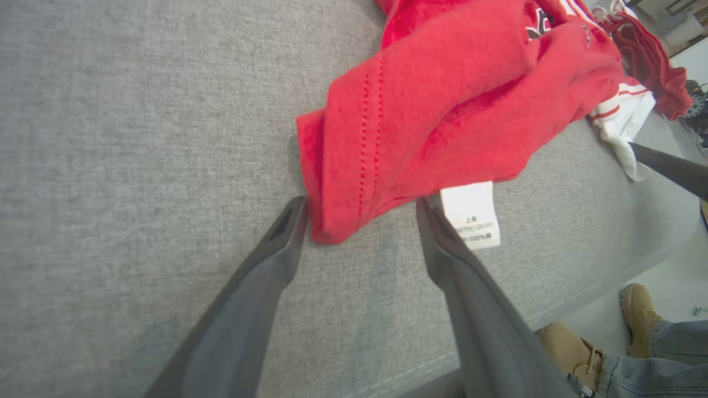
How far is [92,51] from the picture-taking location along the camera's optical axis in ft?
0.284

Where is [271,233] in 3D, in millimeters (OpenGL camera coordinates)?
(-26, -13, -85)

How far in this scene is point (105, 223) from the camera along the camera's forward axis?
3.13 inches

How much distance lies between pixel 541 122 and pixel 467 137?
0.148 feet

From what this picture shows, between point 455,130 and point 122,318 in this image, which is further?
point 455,130

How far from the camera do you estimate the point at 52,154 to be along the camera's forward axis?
77mm

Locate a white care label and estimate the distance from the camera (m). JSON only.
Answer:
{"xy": [472, 216], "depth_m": 0.121}

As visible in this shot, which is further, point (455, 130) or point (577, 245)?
point (577, 245)

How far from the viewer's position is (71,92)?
0.268ft

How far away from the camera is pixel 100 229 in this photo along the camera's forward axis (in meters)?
0.079

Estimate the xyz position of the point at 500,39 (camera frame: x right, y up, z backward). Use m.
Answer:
(0.052, 0.054, -0.094)

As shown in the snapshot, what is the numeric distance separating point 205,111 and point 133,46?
34 mm

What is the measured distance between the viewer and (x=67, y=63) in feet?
0.272

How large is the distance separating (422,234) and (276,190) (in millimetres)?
57

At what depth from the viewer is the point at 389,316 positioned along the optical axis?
116 millimetres

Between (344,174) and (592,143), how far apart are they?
247mm

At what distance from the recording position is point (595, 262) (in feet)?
0.640

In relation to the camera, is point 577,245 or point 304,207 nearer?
point 304,207
